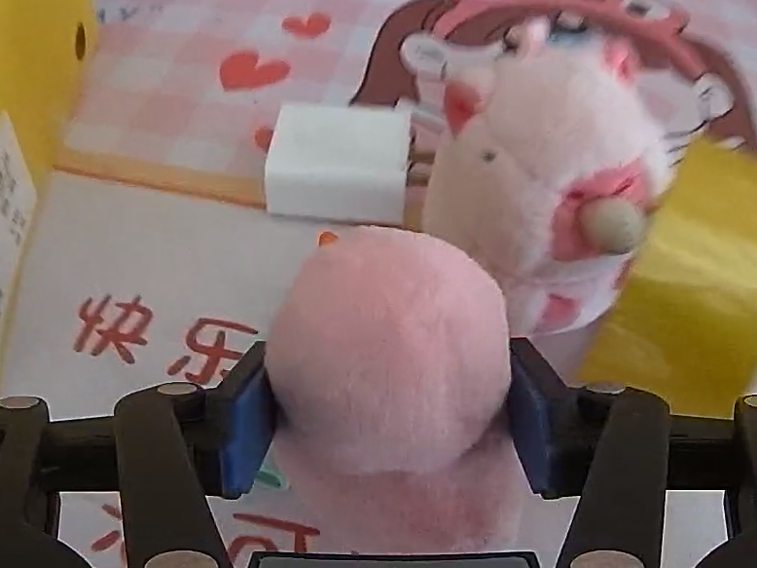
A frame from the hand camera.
- If a cord tied at the lens exactly reached the white block at (337, 161), would it be too short for the round pink plush toy at (385, 362)?
Options: yes | no
- no
- If you read the image row by row starting at the bottom edge, which of the white block at (337, 161) or the round pink plush toy at (385, 362) comes up first?
Options: the round pink plush toy | the white block
- the round pink plush toy
